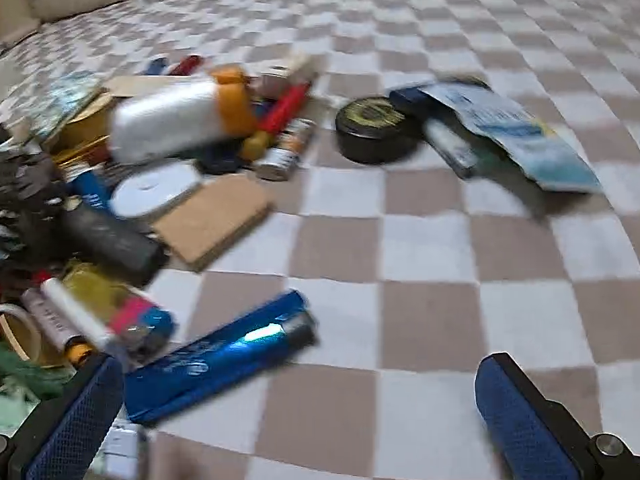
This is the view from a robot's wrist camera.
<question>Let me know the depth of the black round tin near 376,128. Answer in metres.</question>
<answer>0.213 metres</answer>
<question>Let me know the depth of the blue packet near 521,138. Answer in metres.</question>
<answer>0.181 metres</answer>
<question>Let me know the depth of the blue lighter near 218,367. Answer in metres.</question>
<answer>0.141 metres</answer>
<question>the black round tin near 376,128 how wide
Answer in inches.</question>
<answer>1.9 inches</answer>
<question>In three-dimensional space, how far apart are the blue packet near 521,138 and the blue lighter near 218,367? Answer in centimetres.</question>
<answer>17.2 centimetres</answer>
